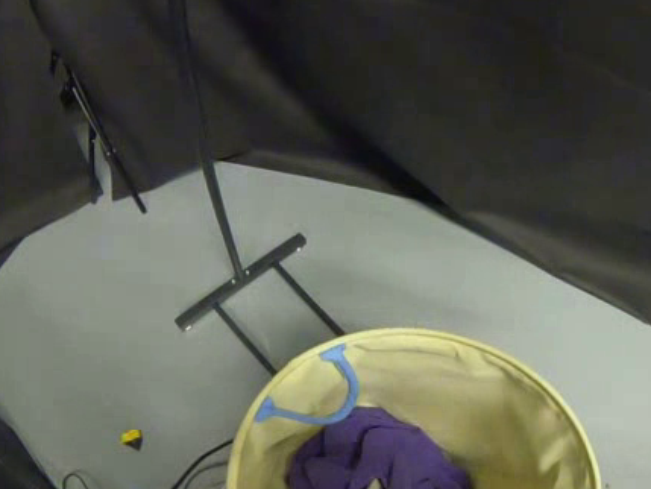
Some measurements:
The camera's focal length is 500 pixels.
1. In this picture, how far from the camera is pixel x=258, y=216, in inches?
37.1 inches.
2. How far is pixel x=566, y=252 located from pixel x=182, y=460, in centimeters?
77.7 centimeters.
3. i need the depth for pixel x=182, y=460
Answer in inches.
27.3 inches.
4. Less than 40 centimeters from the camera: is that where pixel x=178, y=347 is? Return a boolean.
False
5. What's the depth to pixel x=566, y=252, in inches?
31.0 inches.
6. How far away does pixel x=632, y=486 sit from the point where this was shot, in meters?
0.619 meters.
